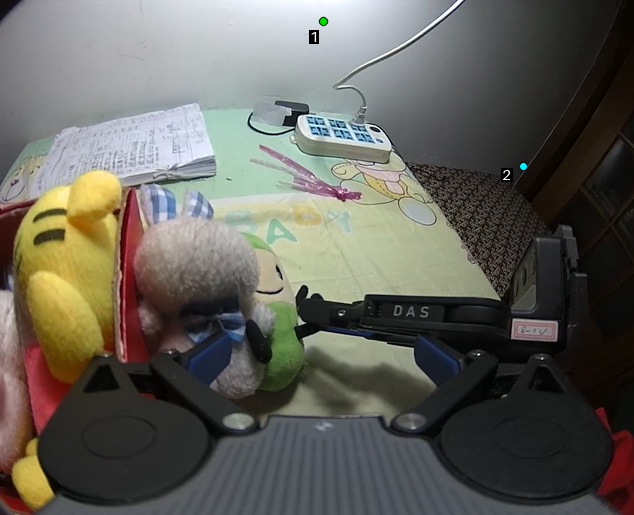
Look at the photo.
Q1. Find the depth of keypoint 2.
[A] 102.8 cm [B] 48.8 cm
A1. A

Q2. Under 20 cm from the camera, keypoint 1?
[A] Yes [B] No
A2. B

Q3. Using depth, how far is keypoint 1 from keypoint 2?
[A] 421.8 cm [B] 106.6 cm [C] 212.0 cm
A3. B

